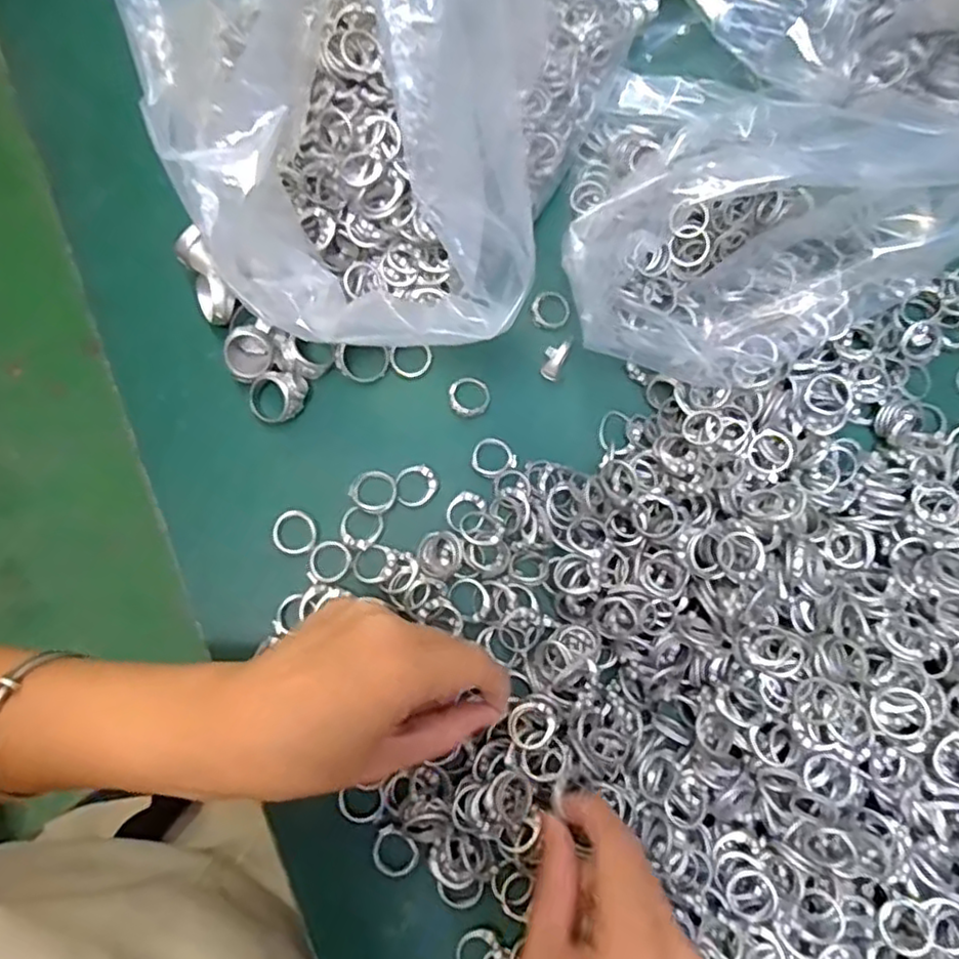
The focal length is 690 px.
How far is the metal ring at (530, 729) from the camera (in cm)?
31.7
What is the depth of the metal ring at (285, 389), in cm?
34.8
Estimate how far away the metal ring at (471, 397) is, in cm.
35.9
